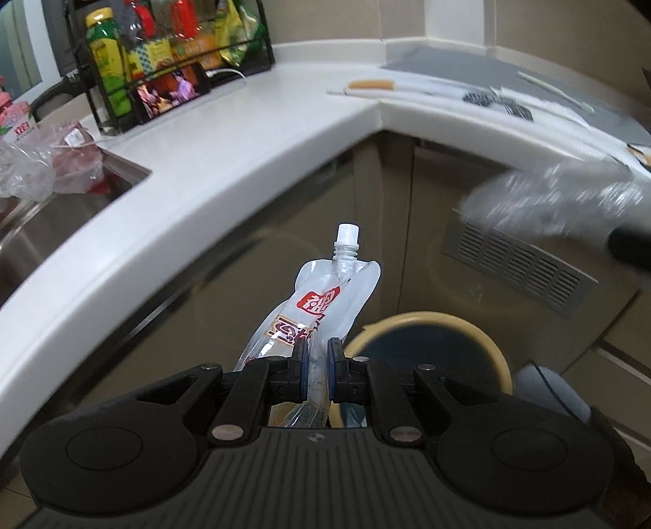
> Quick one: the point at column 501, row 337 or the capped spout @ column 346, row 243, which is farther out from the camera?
The point at column 501, row 337
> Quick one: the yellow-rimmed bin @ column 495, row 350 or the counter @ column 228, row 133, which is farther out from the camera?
The yellow-rimmed bin
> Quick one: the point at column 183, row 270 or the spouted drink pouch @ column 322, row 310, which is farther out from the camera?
The point at column 183, row 270
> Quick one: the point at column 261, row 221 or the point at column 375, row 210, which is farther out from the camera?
The point at column 375, row 210
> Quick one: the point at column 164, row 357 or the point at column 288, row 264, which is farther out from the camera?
The point at column 288, row 264
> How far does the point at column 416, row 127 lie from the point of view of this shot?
30.9 centimetres
